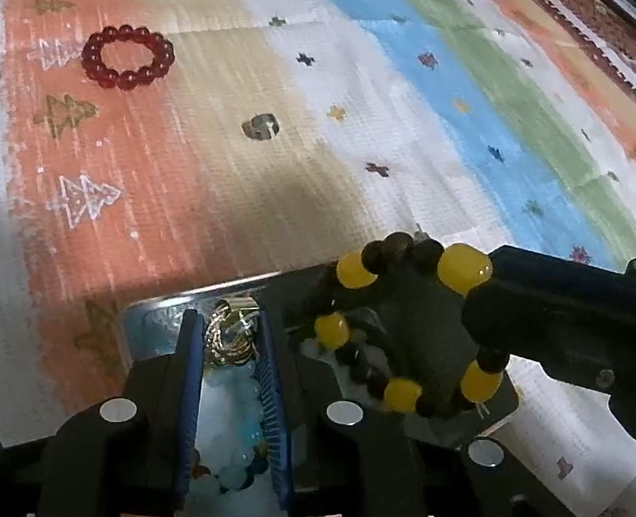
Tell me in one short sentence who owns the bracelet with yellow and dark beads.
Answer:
The photo can't show who owns that bracelet.
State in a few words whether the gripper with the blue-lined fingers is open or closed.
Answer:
Partly open
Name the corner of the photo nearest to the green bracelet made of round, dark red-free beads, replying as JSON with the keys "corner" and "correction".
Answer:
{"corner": "top left", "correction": "The bracelet lying alone on the cloth there is dark red, not green."}
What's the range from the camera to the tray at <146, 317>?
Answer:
The camera sees the tray at <146, 317> at a depth of 15 cm.
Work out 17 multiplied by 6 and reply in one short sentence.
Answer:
17 multiplied by 6 is 102.
